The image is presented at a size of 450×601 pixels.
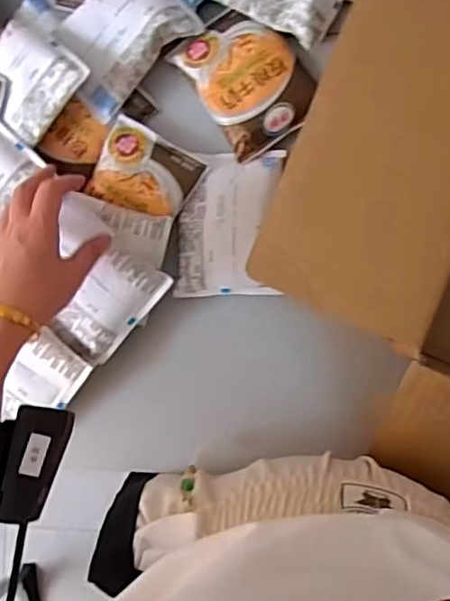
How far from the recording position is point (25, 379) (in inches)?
21.00

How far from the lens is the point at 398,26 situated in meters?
0.397

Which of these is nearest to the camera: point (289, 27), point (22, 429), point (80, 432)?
point (22, 429)

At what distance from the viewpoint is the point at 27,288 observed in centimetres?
40.2

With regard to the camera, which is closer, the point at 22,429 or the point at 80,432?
the point at 22,429

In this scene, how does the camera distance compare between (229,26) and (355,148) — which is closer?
(355,148)

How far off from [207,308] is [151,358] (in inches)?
2.76

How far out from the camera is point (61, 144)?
0.545 metres

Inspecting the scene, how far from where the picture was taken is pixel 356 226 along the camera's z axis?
1.326 feet

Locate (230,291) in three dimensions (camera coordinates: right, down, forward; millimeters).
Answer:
(5, -9, 525)

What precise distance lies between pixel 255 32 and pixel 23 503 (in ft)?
1.357

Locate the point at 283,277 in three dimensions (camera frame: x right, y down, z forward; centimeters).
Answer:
(4.1, -1.6, 41.4)

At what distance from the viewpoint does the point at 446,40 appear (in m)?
0.389

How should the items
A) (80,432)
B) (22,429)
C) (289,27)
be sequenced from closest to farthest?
(22,429)
(289,27)
(80,432)

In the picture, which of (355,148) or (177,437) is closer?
(355,148)

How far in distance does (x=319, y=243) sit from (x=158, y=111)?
23.1cm

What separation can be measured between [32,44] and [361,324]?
36.0cm

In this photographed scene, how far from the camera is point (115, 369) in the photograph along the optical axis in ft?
1.792

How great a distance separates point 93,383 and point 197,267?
0.470 feet

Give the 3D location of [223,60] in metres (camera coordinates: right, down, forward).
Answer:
(-0.002, -0.211, 0.515)

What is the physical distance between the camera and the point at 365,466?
416 mm

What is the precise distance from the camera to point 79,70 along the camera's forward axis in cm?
50.1

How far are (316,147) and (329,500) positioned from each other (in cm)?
23.4
